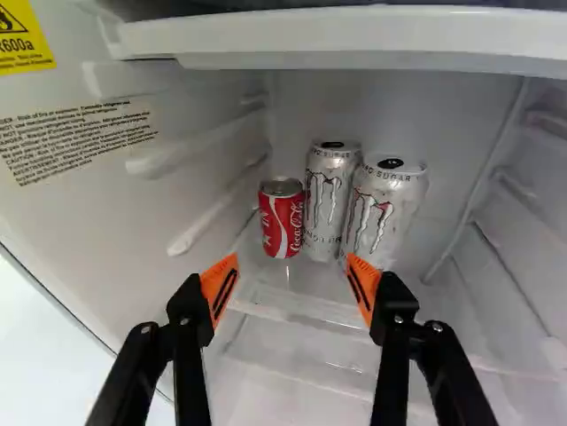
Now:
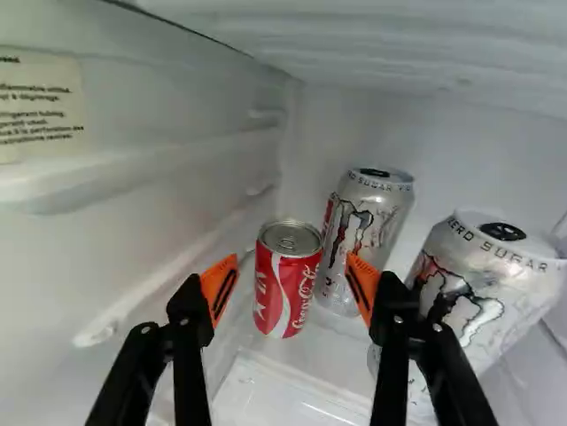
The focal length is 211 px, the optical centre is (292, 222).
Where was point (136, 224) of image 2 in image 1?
[186, 187]
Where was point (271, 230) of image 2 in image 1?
[267, 184]
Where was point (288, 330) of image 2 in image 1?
[288, 252]
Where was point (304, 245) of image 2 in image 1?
[290, 190]
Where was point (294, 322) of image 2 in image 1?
[291, 245]
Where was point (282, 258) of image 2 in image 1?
[276, 199]
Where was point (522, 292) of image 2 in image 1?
[400, 195]
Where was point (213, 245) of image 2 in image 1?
[229, 202]
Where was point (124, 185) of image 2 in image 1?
[178, 163]
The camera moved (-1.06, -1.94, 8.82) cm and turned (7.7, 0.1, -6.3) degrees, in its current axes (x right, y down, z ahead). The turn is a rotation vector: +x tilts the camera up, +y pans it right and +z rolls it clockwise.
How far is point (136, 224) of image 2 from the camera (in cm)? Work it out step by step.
Same point in image 1: (186, 187)
Lens distortion: small
With the camera's turn undone = (186, 187) rotated by (-7.7, -0.1, 6.3) degrees = (190, 204)
Disparity in x = 190 - 136 = 54 px
Pixels from centre = 190 - 292 = -102 px
Depth = (focal length × move right - pixels from centre × move ahead) / disparity = (211 × (-1.06) - (-102) × 8.82) / 54 = (-223.66 - (-899.64)) / 54 = 675.98 / 54 = 12.5 cm
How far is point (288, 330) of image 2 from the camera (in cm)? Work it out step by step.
Same point in image 1: (288, 252)
Lens distortion: small
With the camera's turn undone = (288, 252) rotated by (-7.7, -0.1, 6.3) degrees = (283, 281)
Disparity in y = 281 - 330 = -49 px
Pixels from centre = 281 - 222 = 59 px
Depth = (focal length × move down - pixels from centre × move ahead) / disparity = (211 × (-1.94) - 59 × 8.82) / (-49) = (-409.34 - 520.38) / (-49) = -929.72 / (-49) = 19.0 cm
